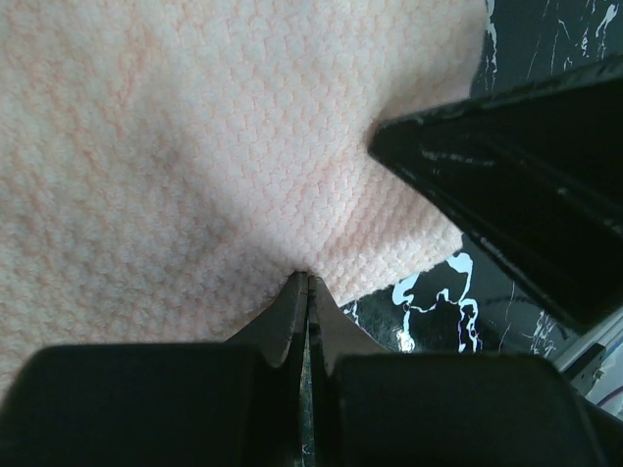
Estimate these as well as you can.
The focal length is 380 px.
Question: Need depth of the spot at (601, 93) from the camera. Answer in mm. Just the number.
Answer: 84

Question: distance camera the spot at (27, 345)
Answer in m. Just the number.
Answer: 0.108

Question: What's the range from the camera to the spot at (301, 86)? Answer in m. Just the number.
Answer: 0.119

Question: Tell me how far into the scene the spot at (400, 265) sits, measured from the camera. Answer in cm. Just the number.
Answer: 15.6

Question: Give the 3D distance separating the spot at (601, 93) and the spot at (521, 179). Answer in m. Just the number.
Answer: 0.024

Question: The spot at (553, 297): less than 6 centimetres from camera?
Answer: No.

